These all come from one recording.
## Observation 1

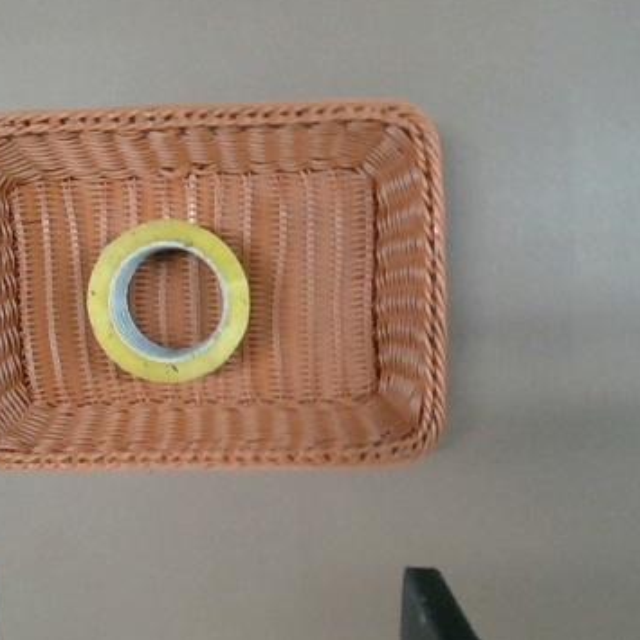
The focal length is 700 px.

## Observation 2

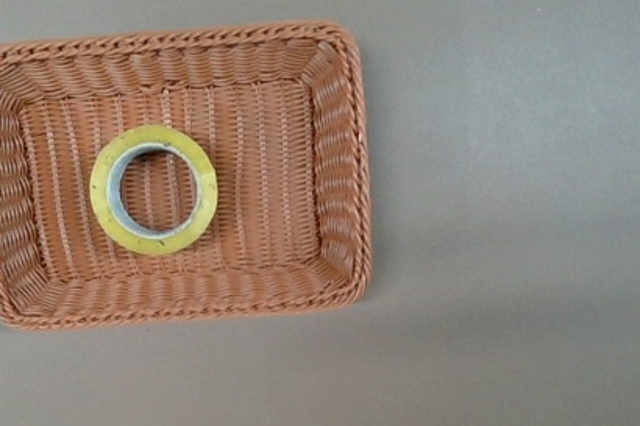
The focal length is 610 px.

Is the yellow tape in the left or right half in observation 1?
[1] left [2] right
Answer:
1
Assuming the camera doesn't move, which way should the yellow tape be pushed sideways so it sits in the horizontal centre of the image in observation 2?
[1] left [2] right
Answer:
2
